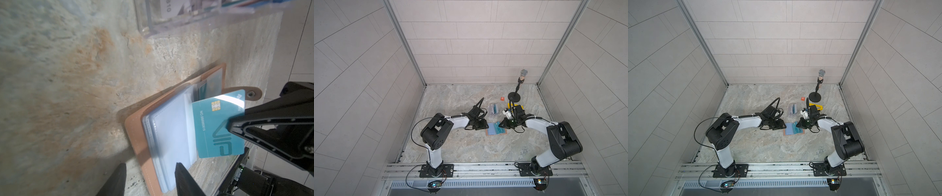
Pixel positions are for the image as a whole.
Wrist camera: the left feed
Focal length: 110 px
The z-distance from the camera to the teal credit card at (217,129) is 14.0cm.
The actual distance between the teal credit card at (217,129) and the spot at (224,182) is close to 26.6cm.
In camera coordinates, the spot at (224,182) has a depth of 30.5cm.
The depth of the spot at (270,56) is 40.1cm.
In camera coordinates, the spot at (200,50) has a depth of 13.4cm.
